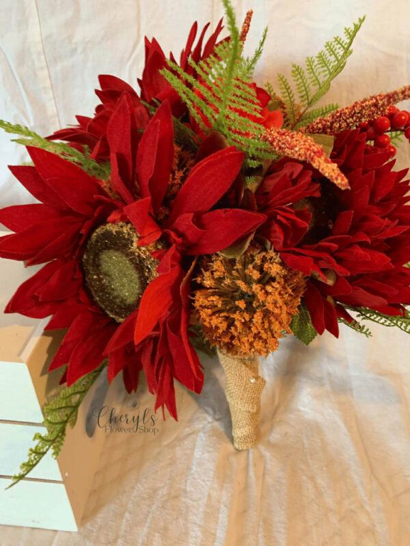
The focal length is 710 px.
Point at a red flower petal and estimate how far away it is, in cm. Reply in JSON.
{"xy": [156, 155], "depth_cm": 46.1}
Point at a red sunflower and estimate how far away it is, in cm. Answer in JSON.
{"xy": [180, 251], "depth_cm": 48.4}
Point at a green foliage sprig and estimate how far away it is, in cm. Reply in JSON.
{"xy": [58, 422], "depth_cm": 53.7}
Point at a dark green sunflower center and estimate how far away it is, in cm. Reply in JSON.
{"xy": [117, 269], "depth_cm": 51.2}
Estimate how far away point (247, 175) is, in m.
0.500
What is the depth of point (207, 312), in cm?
50.4
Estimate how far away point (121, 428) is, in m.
0.682
